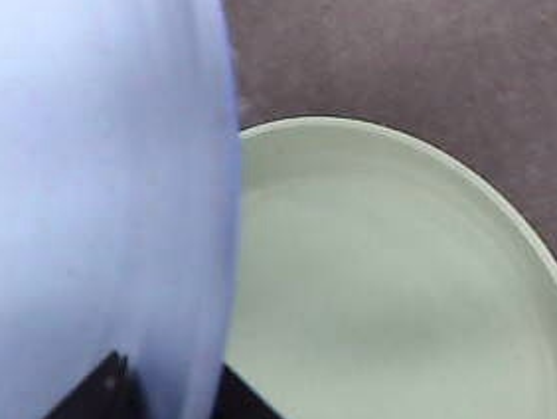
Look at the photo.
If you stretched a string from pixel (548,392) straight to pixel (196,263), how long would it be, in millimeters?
229
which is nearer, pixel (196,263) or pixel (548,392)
pixel (196,263)
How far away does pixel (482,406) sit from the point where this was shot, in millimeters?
333
